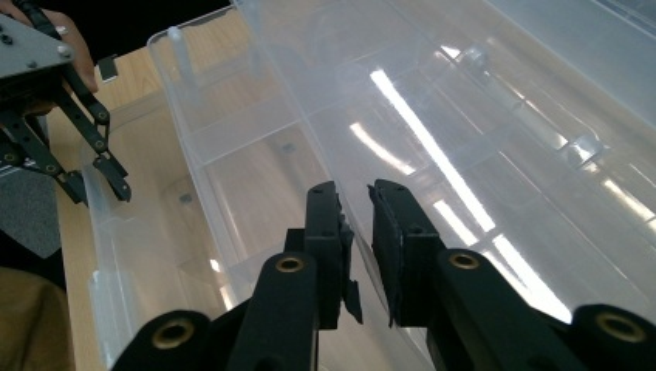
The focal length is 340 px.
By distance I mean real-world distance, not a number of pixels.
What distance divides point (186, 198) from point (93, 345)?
0.485 ft

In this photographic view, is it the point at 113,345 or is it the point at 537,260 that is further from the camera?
the point at 537,260

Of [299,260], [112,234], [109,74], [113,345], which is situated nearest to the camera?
[299,260]

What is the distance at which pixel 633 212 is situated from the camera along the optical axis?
219 mm

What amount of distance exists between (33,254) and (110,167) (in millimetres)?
375

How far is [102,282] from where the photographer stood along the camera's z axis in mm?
207

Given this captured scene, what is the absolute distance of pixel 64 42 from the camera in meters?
0.19

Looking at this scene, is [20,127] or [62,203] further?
[62,203]

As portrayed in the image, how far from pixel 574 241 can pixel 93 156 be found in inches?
13.98

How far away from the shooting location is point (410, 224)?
3.06 inches

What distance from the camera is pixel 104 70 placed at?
1.510 ft

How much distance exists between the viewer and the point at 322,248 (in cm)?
7.7

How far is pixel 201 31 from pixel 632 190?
0.52 metres

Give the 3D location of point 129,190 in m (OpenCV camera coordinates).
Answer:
(-0.156, 0.004, 0.263)

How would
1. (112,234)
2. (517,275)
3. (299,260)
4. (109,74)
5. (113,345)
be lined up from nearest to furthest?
(299,260) < (113,345) < (517,275) < (112,234) < (109,74)

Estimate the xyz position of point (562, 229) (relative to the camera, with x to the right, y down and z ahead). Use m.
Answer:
(0.155, 0.029, 0.221)

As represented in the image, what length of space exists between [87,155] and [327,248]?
0.883ft

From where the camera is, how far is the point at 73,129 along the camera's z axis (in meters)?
0.41

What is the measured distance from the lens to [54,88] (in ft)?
0.78

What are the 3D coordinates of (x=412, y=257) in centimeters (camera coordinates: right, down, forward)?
(1.9, 1.6, 7.4)

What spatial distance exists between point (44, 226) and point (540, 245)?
4.506ft

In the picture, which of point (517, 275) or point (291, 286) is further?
point (517, 275)

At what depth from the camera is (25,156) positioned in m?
0.24
